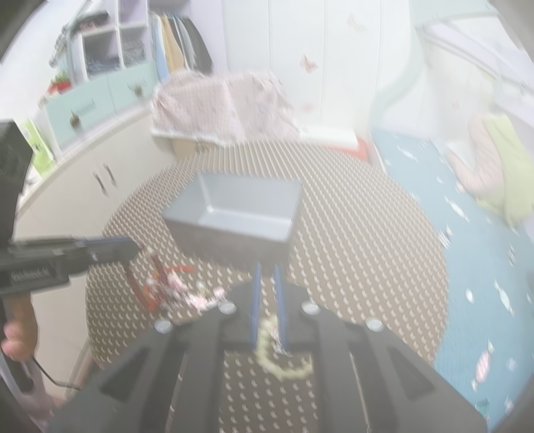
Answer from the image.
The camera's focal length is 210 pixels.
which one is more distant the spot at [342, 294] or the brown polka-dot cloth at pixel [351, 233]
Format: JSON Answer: {"result": "brown polka-dot cloth at pixel [351, 233]"}
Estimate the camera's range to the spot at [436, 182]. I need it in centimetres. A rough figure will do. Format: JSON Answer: {"result_cm": 82}
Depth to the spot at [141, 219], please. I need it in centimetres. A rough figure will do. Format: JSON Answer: {"result_cm": 31}
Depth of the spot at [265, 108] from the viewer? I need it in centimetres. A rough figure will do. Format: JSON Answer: {"result_cm": 116}
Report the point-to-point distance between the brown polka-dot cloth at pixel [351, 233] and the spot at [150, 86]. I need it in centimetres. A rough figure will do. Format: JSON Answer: {"result_cm": 129}
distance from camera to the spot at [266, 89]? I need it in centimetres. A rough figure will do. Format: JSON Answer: {"result_cm": 108}
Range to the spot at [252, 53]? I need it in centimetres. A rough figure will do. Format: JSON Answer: {"result_cm": 118}
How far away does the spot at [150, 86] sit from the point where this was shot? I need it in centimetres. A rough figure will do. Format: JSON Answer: {"result_cm": 89}
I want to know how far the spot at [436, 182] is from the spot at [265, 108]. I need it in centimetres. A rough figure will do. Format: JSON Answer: {"result_cm": 110}
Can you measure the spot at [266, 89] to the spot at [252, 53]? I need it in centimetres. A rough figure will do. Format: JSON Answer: {"result_cm": 48}
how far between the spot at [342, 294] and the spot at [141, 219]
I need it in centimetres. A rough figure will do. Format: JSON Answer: {"result_cm": 33}
